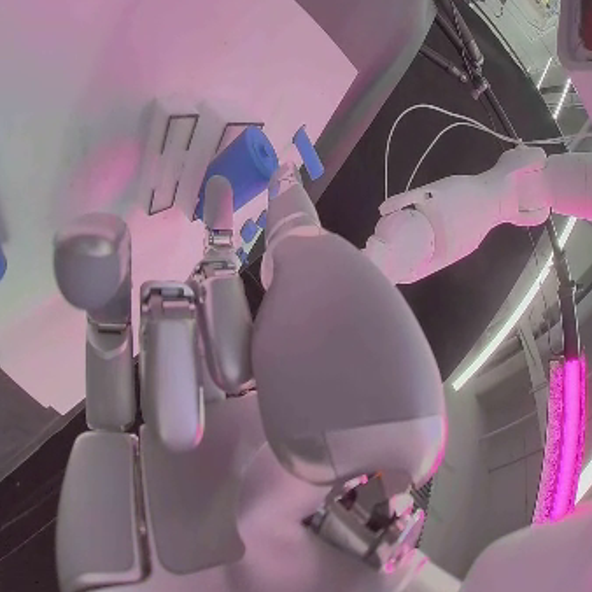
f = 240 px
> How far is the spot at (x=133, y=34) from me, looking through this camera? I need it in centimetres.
4.9 centimetres
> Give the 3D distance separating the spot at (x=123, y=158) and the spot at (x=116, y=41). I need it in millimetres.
48 millimetres
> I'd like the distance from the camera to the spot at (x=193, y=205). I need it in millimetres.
140 millimetres
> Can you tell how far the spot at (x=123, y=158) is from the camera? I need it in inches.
3.3 inches
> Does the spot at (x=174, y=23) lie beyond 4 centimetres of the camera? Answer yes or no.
Yes
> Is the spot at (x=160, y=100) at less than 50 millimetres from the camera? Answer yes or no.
No
